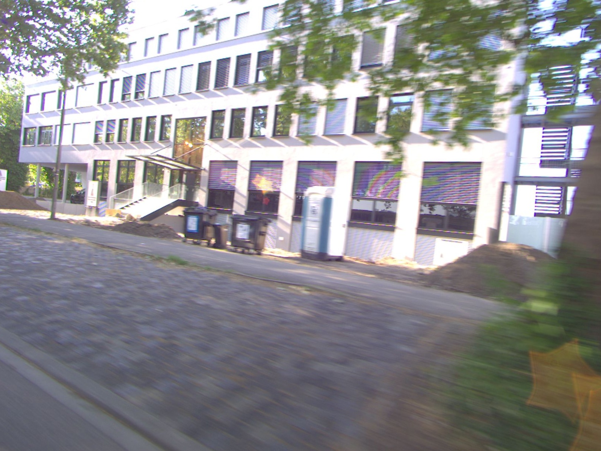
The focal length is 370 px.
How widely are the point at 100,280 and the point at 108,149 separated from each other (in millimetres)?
29036

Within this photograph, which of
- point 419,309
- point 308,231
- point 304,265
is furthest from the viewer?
point 308,231

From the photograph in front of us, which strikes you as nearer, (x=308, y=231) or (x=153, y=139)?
(x=308, y=231)

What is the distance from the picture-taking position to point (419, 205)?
57.1 ft

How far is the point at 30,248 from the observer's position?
9.71 m

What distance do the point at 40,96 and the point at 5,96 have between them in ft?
93.7

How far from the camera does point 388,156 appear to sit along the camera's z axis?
8.16 m

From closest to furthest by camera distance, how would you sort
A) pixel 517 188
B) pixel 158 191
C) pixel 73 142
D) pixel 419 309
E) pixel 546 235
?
1. pixel 419 309
2. pixel 546 235
3. pixel 517 188
4. pixel 158 191
5. pixel 73 142

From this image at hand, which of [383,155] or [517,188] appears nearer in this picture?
[383,155]

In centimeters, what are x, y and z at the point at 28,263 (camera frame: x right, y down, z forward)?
(-560, 76, 789)

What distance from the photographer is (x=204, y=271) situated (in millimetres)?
8480

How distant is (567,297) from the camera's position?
3077mm

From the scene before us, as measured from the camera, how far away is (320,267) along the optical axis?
416 inches

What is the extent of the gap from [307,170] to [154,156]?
10.2 metres

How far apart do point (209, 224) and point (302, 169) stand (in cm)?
852

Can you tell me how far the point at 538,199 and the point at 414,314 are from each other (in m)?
23.3

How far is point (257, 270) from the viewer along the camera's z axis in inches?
347

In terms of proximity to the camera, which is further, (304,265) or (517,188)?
(517,188)

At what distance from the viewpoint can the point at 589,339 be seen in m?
2.94

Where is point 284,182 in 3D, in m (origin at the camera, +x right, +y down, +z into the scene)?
(-0.94, -2.40, 21.73)

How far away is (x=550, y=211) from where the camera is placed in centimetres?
2230

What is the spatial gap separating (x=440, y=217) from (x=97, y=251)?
538 inches

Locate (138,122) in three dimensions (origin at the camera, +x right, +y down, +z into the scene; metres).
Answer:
(-12.78, -7.81, 30.23)
